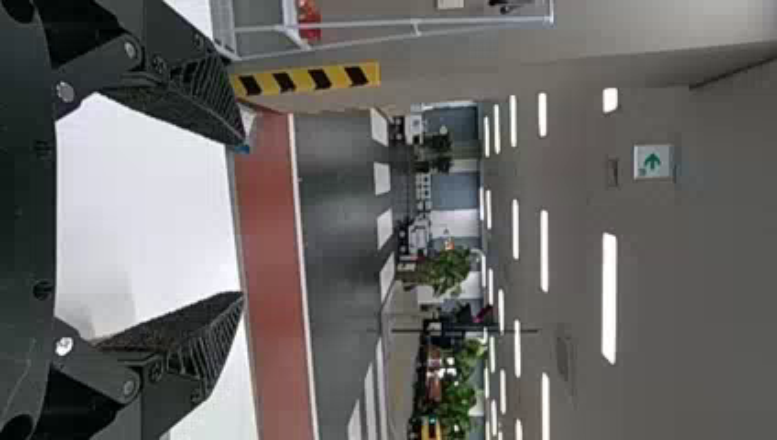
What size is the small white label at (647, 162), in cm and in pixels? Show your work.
Actual span ≈ 23.5 cm
Endpoints: (634, 162), (671, 162)
Span in the image = 671 − 634 = 37 px
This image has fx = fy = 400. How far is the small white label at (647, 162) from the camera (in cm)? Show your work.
Depth = focal length × actual span ÷ span in the image = 400 × 23.5 ÷ 37 = 254.1 cm
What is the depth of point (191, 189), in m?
0.44
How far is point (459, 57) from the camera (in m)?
1.91
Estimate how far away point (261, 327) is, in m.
2.41
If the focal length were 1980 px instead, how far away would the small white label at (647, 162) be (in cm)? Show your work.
Depth = focal length × actual span ÷ span in the image = 1980 × 23.5 ÷ 37 = 1257.6 cm
